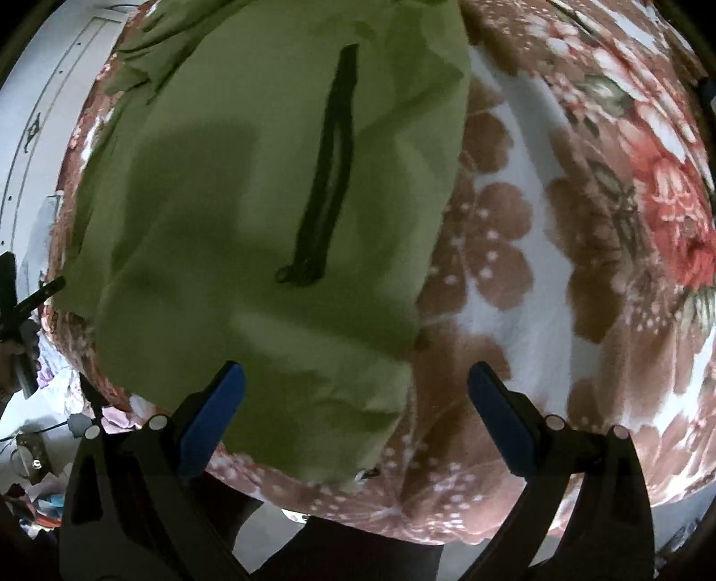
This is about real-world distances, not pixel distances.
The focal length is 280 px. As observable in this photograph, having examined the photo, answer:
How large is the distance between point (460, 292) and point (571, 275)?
6.6 centimetres

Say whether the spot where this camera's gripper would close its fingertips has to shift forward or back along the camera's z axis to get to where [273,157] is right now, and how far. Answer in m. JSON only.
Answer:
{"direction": "forward", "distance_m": 0.022}

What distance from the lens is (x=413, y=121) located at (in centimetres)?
12.1

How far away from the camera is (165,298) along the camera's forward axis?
0.489ft

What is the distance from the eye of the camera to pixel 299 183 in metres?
0.149

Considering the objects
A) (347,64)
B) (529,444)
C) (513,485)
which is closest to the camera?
(529,444)

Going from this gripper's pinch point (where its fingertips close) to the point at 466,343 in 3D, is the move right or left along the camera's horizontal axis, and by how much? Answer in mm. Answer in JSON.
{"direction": "right", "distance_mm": 55}

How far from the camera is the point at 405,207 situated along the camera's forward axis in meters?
0.122

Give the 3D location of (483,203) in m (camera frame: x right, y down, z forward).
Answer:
(0.067, -0.046, 0.130)

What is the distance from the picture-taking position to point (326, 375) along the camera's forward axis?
132 mm

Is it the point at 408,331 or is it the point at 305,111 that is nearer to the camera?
the point at 408,331

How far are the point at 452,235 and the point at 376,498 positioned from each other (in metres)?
0.153

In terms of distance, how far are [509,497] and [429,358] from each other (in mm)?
110

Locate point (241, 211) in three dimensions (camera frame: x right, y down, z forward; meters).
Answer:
(-0.069, -0.046, 0.149)

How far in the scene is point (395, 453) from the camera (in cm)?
13.2

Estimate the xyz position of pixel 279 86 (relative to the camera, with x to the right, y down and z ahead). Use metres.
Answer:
(-0.057, -0.149, 0.155)

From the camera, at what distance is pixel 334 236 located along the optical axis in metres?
0.141

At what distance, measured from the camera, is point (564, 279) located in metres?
0.116

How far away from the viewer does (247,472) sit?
5.79 inches

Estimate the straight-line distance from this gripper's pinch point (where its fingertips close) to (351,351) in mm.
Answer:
8

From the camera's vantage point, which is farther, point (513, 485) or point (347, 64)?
point (347, 64)

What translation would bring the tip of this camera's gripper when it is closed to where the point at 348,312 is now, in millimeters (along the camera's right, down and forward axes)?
(-6, -25, 3)

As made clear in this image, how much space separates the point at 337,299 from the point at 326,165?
7.8cm

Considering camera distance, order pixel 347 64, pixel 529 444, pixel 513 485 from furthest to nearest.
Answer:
pixel 347 64
pixel 513 485
pixel 529 444

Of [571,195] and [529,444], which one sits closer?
[529,444]

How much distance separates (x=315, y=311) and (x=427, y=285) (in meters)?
0.058

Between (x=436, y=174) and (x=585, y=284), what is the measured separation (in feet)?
0.331
